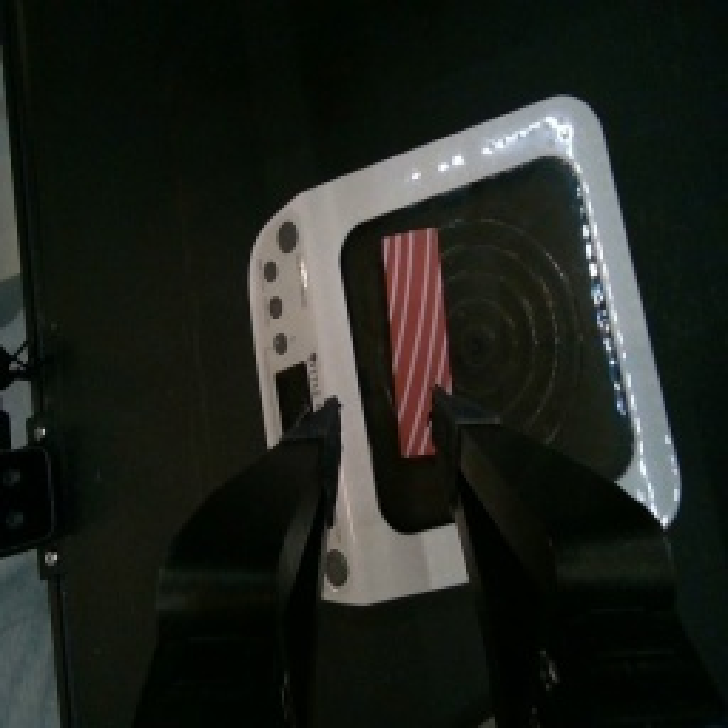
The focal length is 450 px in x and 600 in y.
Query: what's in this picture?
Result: A black two-finger gripper over a white-framed cooktop with a red, white-striped block on it, all on a dark surface.
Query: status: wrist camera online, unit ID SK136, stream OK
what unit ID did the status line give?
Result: The unit ID is SK136.
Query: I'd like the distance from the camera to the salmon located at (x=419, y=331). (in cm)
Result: Maybe 21 centimetres.
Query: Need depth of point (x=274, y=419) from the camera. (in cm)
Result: Roughly 24 centimetres from the viewpoint.
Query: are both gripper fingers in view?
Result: Yes, both fingers are visible.
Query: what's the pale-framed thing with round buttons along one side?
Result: a portable cooktop, probably induction
